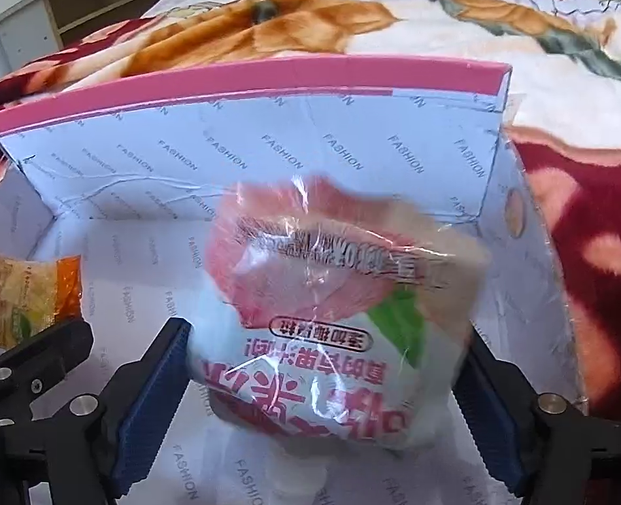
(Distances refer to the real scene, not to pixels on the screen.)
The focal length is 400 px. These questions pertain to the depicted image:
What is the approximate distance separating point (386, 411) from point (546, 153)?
21.3 cm

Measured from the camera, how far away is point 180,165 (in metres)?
0.19

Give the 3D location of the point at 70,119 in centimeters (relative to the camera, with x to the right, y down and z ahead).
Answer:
(-12.2, -6.4, 16.9)

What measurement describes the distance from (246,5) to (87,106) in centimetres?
47.0

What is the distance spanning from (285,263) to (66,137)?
162 millimetres

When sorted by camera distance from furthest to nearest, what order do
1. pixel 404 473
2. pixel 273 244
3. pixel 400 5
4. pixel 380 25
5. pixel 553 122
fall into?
pixel 400 5 → pixel 380 25 → pixel 553 122 → pixel 404 473 → pixel 273 244

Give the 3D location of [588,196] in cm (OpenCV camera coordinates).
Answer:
(15.1, -2.7, 17.9)

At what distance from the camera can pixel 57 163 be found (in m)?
0.20

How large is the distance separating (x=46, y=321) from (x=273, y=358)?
0.10 metres

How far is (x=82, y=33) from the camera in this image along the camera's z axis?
1151 mm

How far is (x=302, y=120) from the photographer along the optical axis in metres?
0.15

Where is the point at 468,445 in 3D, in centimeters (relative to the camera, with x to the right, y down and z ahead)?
(5.5, 7.0, 12.4)

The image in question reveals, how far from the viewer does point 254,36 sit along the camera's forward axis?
0.46 meters

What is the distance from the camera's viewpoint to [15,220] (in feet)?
0.69

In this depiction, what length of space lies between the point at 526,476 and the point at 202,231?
7.41 inches

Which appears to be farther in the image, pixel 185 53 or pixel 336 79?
pixel 185 53

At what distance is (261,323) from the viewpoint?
0.10 m

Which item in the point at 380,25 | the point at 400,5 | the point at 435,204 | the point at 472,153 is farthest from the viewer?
the point at 400,5

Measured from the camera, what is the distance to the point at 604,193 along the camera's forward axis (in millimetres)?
188

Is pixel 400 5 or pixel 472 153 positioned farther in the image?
pixel 400 5

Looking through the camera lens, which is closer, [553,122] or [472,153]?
[472,153]

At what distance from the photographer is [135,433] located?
0.07 metres

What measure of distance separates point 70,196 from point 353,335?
0.714 ft
